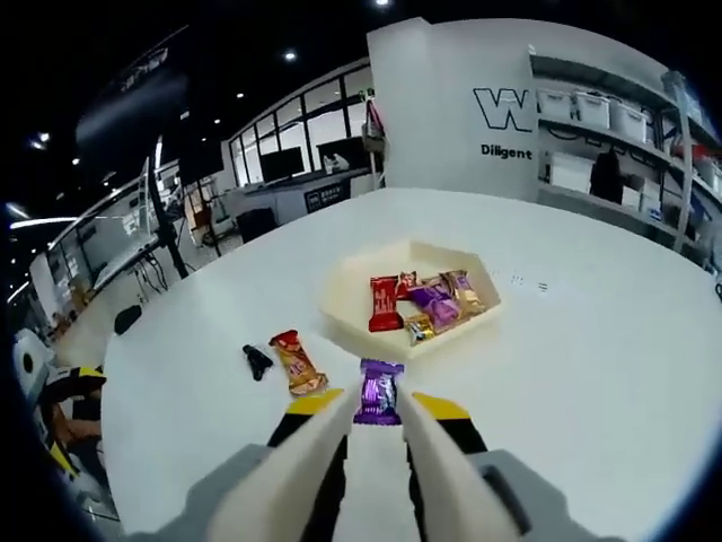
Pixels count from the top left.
Q1. what is distance between point x=318, y=374 and point x=475, y=181
A. 0.6 m
B. 1.0 m
C. 1.6 m
D. 2.6 m
A1. D

Q2. How much is the distance from point x=269, y=300 to point x=306, y=331?
A2. 0.1 m

Q3. Range to point x=295, y=204?
A. 3.9 m
B. 2.0 m
A3. B

